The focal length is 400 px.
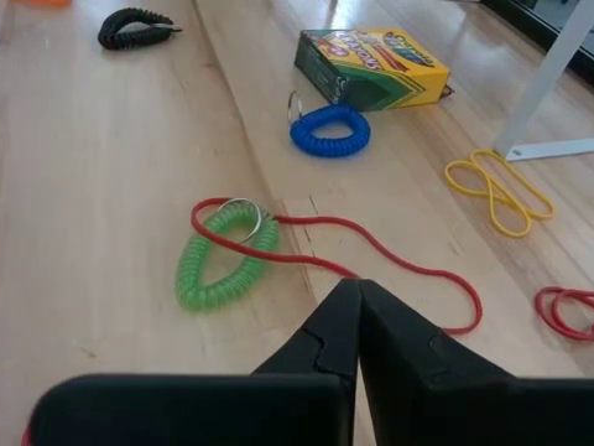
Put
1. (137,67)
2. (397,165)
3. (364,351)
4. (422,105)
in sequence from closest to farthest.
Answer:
(364,351)
(397,165)
(137,67)
(422,105)

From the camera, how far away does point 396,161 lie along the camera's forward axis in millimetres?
259

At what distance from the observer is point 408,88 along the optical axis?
0.294 meters

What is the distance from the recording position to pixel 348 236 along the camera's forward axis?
8.24 inches

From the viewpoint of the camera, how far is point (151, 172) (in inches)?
8.56

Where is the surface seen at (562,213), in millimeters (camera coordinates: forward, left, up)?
(252, -176, 6)

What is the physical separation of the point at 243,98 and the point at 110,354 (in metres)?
0.186

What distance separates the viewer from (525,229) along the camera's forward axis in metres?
0.233

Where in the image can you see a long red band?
(396, 258)

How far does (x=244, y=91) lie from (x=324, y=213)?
0.121 metres

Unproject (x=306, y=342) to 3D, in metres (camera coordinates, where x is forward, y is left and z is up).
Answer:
(0.069, -0.002, -0.021)

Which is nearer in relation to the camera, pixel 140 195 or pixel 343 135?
pixel 140 195

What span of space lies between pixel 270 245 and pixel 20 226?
109 mm

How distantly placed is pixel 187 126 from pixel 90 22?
14.1 centimetres

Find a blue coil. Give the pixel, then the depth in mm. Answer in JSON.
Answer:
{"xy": [331, 129], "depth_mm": 268}

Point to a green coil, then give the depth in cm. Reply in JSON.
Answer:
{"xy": [219, 262], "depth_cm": 18.6}

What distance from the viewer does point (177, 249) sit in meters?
0.187

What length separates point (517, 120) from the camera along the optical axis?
10.26 inches

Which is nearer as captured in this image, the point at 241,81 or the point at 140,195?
the point at 140,195

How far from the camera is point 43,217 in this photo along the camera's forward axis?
0.618ft

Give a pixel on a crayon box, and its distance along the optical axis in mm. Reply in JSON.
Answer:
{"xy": [371, 67], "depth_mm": 281}
